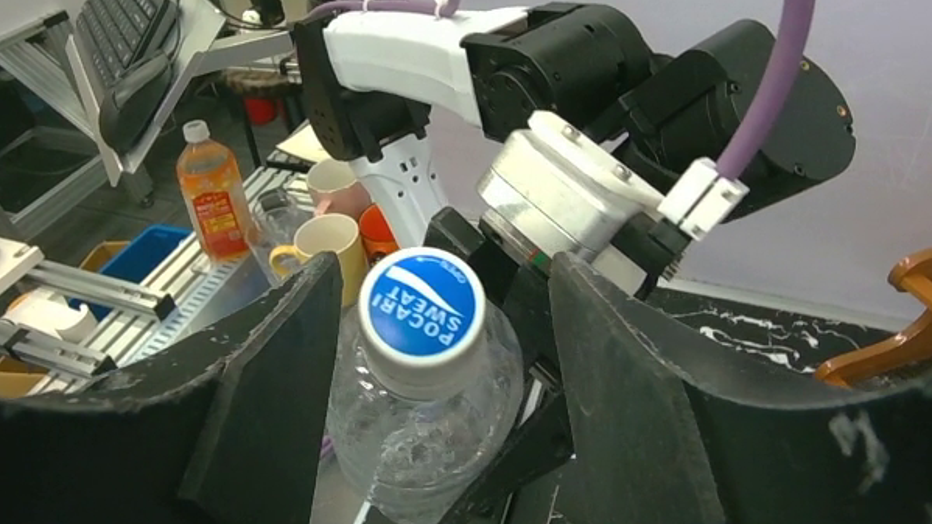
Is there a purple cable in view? Yes, there is.
Which direction and how far sideways to align the fingertips with the white bottle cap @ 423,307, in millimeters? Taken left-right from the claw, the white bottle cap @ 423,307 is located 4 mm to the left.
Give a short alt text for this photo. Robot arm and bottle in a cluttered workspace
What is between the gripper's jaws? A clear plastic bottle
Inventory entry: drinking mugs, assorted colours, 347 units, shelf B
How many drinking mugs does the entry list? The entry lists 347 units of drinking mugs.
